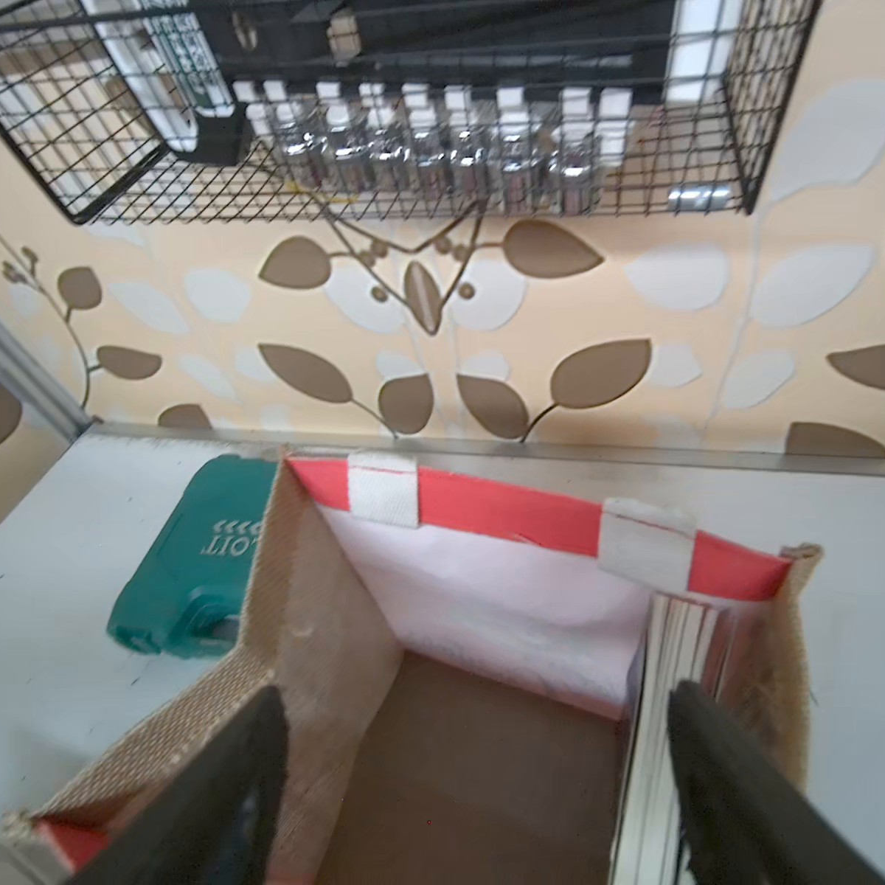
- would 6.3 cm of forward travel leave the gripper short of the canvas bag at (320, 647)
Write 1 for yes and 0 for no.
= 1
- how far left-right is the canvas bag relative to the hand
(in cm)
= 8.2 to the left
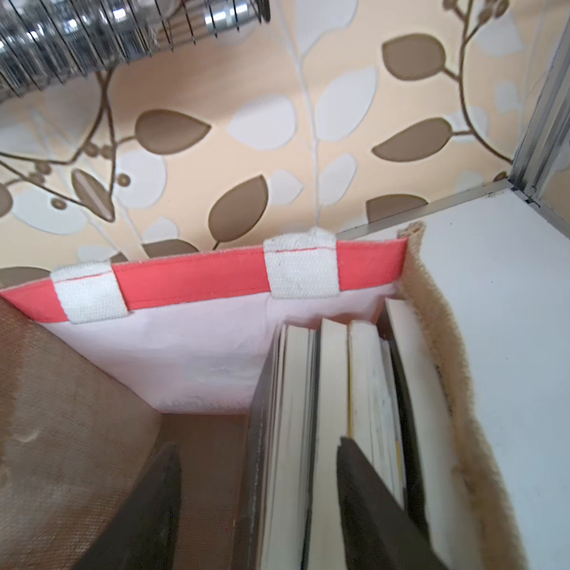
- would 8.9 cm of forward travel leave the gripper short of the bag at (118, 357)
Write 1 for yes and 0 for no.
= 1
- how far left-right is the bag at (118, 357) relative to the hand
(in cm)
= 10.5 to the left
